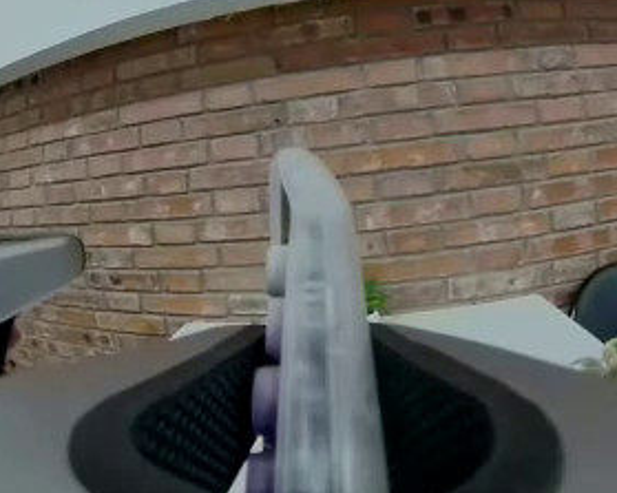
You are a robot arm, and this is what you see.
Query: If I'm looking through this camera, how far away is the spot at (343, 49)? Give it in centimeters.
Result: 58.9
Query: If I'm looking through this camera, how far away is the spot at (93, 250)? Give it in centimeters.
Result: 80.2
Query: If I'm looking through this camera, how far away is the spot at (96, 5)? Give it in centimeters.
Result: 50.8
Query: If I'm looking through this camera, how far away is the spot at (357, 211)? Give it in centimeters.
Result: 66.8
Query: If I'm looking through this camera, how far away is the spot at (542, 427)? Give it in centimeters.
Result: 5.4
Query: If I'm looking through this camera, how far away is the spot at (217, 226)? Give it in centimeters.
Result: 72.5
